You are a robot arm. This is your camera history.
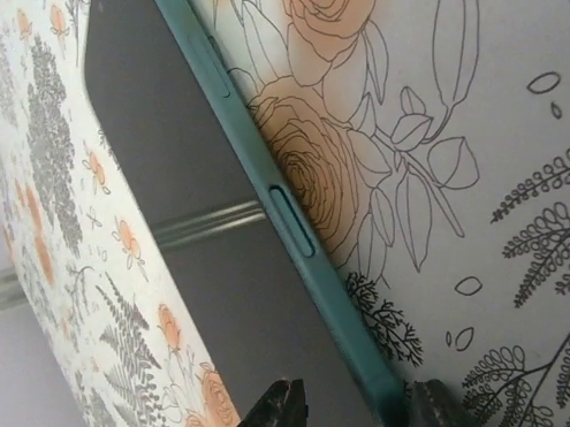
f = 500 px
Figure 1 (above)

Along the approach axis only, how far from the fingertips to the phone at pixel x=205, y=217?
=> 0.048 m
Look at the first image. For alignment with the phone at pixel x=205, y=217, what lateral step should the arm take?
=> left: 0.040 m
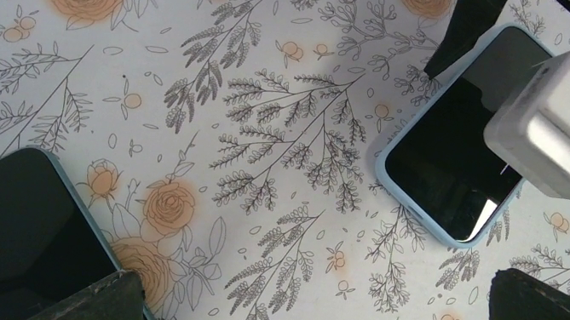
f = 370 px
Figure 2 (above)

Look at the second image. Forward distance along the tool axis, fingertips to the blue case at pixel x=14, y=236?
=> 0.072 m
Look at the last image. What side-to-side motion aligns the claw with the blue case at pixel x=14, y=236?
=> left: 0.146 m
